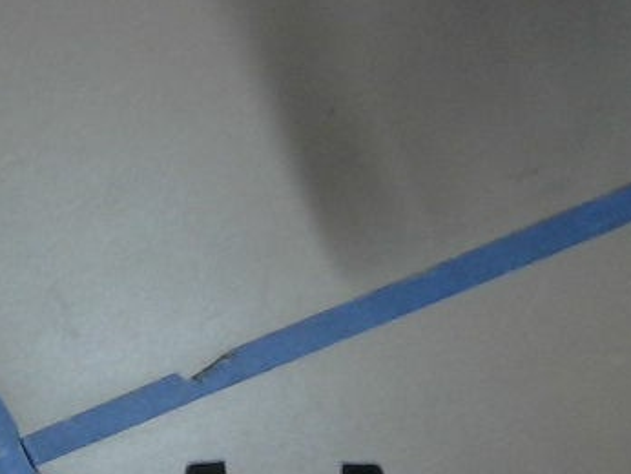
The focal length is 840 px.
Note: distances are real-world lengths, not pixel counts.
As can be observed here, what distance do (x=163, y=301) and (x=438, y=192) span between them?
0.255 feet

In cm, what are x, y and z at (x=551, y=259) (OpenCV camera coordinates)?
(6.1, 0.6, 22.7)

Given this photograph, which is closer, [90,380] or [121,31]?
[121,31]

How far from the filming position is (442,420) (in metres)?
0.240

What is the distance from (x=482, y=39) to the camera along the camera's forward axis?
0.208 meters

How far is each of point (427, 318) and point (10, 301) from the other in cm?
11.2

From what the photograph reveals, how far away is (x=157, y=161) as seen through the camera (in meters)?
0.212

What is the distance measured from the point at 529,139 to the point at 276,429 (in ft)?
0.339

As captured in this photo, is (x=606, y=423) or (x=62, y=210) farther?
(x=606, y=423)

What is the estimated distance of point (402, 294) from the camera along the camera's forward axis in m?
0.227

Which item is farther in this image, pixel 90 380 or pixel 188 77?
pixel 90 380

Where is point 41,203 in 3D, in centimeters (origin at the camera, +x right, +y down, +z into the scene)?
(-7.1, -0.9, 21.4)

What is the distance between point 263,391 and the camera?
0.767ft

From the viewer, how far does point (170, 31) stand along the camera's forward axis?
0.203 m

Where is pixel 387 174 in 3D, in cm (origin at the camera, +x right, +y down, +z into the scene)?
(1.8, -1.6, 21.7)

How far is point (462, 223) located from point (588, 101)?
43mm

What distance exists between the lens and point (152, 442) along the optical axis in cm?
23.7

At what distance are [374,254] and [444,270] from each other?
0.061 ft

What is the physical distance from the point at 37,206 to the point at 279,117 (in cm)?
6.7

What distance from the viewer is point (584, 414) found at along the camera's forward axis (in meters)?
0.241

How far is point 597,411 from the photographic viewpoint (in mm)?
241
